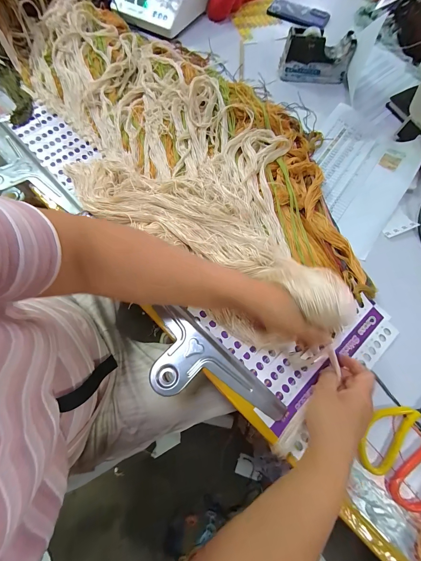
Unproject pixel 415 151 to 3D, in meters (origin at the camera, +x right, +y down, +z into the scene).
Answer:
(0.405, -0.256, 0.460)

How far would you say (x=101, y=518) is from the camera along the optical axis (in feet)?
2.509

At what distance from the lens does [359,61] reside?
0.510 meters

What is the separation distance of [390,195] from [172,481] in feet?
3.340

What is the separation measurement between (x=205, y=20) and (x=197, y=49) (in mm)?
140

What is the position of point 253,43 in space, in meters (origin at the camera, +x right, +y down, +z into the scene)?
(0.113, -0.613, 0.607)

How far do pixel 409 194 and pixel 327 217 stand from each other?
184 mm

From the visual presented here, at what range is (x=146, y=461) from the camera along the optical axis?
84.0 cm

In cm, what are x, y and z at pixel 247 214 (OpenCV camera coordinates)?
(5.9, -10.5, 37.8)

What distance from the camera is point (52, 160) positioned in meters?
0.474

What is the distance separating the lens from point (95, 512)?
772 millimetres

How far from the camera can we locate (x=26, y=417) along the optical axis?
24.4 centimetres

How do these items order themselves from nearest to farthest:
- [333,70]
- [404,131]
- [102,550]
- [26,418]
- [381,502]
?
1. [26,418]
2. [381,502]
3. [404,131]
4. [333,70]
5. [102,550]

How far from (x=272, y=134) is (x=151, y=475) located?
1.051 meters

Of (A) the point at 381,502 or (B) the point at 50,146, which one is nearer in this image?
(A) the point at 381,502

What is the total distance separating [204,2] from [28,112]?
0.544 metres

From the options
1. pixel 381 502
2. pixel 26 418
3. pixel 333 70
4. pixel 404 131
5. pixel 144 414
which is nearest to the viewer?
pixel 26 418

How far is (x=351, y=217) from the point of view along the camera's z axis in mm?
436

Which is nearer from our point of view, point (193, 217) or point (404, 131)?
point (193, 217)

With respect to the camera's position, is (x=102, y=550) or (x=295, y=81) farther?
(x=102, y=550)

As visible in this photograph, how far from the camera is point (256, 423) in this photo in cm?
32.9

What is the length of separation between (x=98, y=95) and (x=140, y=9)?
0.343 meters

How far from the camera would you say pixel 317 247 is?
0.392 m
